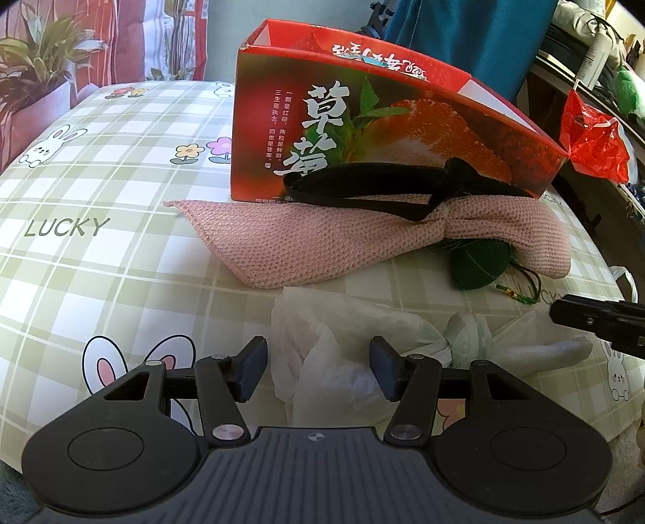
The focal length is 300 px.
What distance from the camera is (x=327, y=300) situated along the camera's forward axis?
0.15 metres

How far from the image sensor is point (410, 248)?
0.688 feet

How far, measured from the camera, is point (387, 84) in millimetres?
164

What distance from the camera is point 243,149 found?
0.20 meters

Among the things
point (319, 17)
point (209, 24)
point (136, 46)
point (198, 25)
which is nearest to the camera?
point (136, 46)

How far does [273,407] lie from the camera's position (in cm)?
14.8

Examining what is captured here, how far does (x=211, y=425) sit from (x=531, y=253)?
245 millimetres

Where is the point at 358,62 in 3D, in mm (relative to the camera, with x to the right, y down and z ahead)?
(25, -131, 154)

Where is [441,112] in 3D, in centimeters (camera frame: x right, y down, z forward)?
(8.8, -11.3, 18.0)

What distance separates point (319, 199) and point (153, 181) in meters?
0.16

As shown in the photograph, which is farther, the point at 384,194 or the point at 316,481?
the point at 384,194

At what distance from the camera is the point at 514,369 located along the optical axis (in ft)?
0.51

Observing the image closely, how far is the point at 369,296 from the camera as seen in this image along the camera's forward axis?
0.689ft

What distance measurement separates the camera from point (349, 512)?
3.8 centimetres

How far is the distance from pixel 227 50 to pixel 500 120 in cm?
195.7

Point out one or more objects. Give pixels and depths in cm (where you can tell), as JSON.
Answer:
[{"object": "pink knitted pouch", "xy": [323, 241], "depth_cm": 19.9}, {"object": "red strawberry box", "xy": [363, 129], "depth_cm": 19.2}, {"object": "black strap", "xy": [363, 190], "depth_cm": 20.0}, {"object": "crumpled white plastic bag", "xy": [347, 334], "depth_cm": 14.0}, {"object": "checked tablecloth", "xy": [100, 201], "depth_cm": 20.8}, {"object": "beaded cord", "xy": [513, 294]}]

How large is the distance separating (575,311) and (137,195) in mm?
362

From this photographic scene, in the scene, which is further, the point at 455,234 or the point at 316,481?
the point at 455,234
